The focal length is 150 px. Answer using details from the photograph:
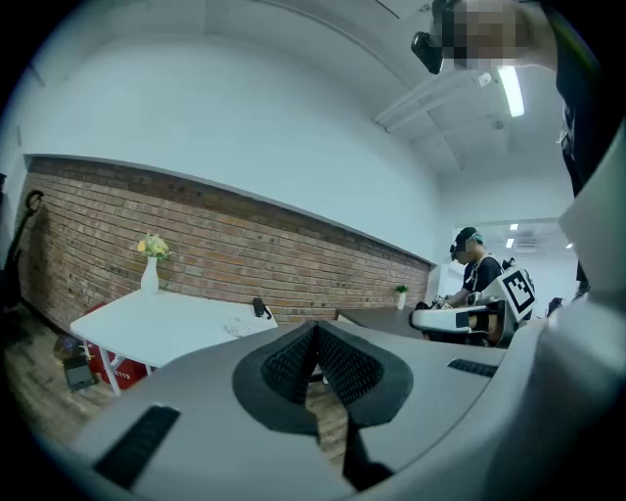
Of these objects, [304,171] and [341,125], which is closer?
[304,171]

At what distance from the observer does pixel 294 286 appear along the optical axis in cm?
102.6

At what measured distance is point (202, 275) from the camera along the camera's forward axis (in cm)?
75.0

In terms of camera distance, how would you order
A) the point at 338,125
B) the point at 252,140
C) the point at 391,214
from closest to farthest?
the point at 252,140, the point at 338,125, the point at 391,214

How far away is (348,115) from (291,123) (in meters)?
0.673

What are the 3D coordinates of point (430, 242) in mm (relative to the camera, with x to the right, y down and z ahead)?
(1724, -118, 1848)

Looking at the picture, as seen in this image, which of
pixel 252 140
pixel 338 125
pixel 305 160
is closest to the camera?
pixel 252 140

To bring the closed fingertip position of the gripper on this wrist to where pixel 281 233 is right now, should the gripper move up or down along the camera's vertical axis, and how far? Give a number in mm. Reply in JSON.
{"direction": "up", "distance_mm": 167}

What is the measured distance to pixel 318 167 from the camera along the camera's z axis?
3.138 feet

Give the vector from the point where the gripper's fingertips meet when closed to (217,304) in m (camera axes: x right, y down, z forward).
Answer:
(-0.567, 0.265, 0.631)

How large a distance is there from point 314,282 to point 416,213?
1.541m

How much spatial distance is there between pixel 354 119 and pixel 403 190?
0.925 m

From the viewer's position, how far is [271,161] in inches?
31.66

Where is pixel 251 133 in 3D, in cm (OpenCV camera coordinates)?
(-38.4, -72.3, 73.4)

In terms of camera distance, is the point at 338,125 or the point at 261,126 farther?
the point at 338,125

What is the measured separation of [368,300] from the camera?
138.1 centimetres

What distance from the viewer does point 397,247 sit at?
1.403 metres

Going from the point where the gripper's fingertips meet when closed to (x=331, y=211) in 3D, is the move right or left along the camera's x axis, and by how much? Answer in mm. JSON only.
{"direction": "right", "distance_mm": 111}

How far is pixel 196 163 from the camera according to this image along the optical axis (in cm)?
60.4

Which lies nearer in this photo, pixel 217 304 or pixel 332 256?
pixel 217 304

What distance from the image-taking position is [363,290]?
134.7 centimetres

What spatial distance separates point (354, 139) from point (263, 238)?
1.173 metres

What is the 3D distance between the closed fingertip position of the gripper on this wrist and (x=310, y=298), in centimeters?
102.5

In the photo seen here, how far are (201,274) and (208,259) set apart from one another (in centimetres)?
9.8

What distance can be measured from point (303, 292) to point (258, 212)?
0.637m

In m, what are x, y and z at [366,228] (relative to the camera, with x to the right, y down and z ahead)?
(0.431, -0.179, 1.171)

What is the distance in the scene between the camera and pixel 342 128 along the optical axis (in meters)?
1.066
